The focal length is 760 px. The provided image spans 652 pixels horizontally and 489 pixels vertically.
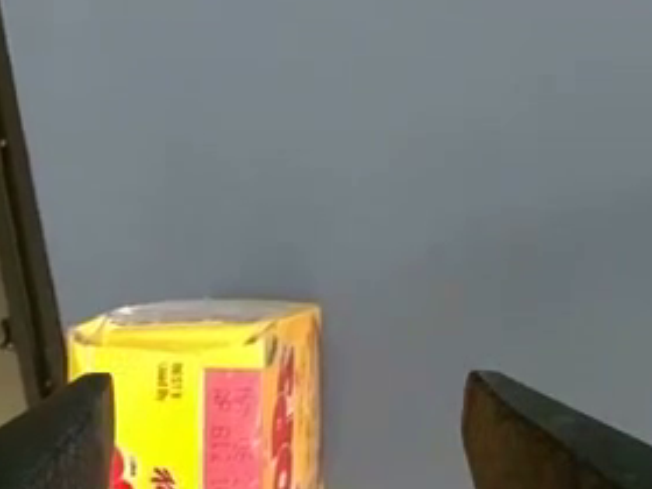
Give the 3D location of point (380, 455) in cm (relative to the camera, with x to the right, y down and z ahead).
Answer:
(1.8, 7.3, 26.3)

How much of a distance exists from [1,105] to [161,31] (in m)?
0.07

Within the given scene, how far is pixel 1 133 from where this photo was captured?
282 mm

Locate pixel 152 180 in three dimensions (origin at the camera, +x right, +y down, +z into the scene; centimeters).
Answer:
(-6.5, -2.4, 27.7)

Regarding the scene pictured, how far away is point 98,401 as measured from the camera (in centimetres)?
9.2

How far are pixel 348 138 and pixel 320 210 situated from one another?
2.7 cm

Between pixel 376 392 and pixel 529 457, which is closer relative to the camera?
pixel 529 457

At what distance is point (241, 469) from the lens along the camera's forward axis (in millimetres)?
142

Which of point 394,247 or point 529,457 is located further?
point 394,247

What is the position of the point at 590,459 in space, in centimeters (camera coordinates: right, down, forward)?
(2.6, 2.2, 7.9)

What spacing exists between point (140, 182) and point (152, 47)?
5.0cm

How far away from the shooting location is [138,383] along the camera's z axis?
0.14m

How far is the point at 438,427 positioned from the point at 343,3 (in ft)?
0.50

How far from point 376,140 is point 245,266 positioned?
0.06 m

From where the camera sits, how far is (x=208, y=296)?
0.894 feet

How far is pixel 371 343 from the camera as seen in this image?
26.6 centimetres

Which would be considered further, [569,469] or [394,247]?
[394,247]

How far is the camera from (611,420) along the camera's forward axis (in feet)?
0.84

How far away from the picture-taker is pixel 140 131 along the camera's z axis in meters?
0.28

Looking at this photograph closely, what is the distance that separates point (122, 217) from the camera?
0.28m
